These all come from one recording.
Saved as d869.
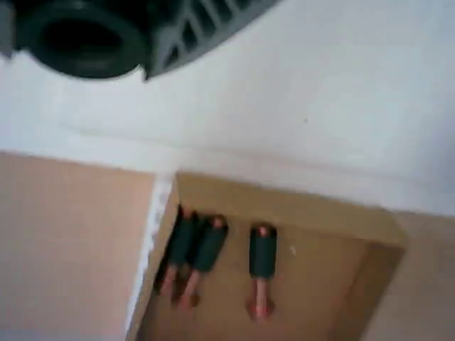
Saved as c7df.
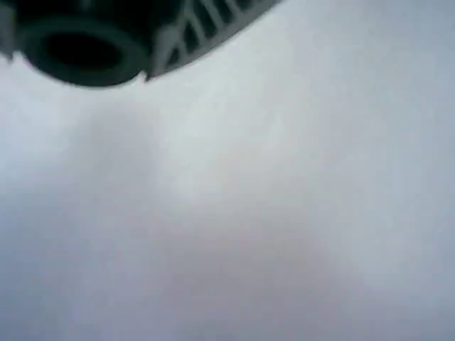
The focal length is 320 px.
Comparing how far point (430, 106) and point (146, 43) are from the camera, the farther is point (430, 106).
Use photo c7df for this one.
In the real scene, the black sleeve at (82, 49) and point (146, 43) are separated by 2 cm, point to point.
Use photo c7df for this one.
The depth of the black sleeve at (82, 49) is 9 cm.
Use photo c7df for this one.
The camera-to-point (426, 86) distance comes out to 16 cm.
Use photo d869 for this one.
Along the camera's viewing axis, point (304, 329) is 33 cm out.
